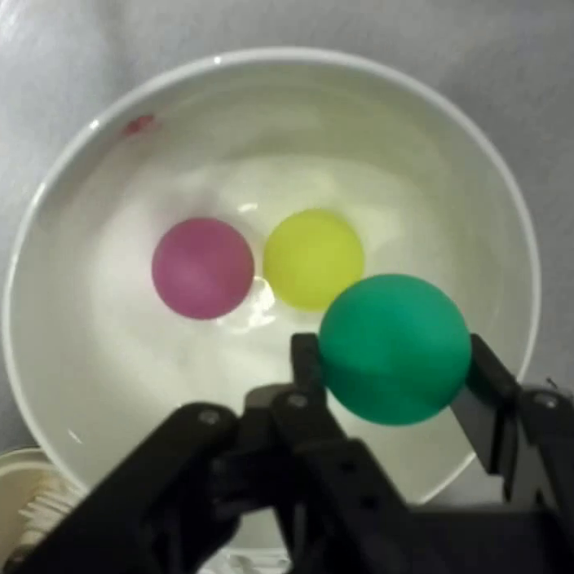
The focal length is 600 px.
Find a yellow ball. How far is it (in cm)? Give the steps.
Location: (314, 251)
Edges: (274, 291), (349, 225)
Apparent size = √((349 − 274)² + (291 − 225)²) = 100 px
Real size ≈ 3.9 cm
Distance = focal length × real size / apparent size = 600 × 3.9 / 100 = 23.4 cm
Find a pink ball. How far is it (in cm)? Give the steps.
Location: (201, 255)
Edges: (152, 268), (253, 268)
Apparent size = 253 − 152 = 101 px
Real size ≈ 3.7 cm
Distance = focal length × real size / apparent size = 600 × 3.7 / 101 = 22.0 cm
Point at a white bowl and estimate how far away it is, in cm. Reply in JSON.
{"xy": [289, 131], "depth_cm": 21.9}
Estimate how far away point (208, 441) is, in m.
0.11
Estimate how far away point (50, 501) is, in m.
0.30
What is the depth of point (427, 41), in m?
0.24
